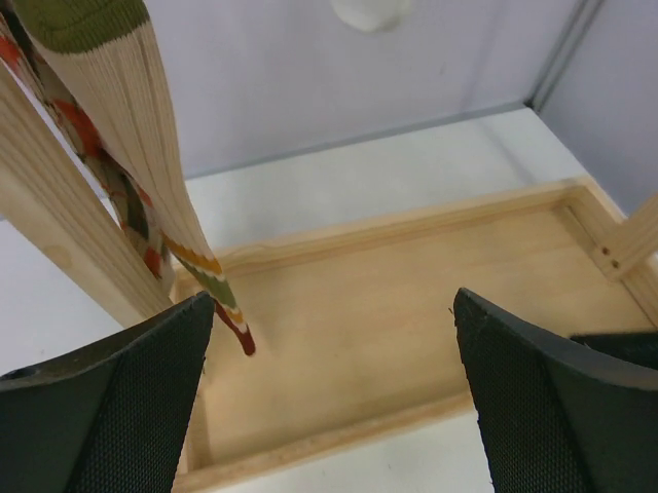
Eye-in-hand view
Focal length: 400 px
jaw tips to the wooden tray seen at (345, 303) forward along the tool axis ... 0.176 metres
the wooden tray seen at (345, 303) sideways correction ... Right 0.015 metres
